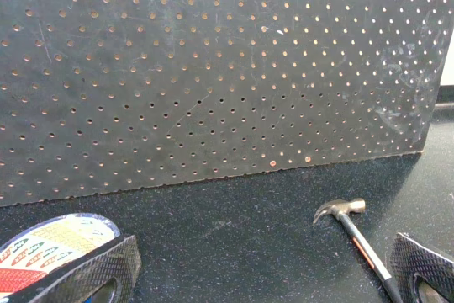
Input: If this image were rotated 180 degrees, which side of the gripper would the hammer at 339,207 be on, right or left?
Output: Left.
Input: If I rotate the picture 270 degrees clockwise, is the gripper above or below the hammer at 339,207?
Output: Below.
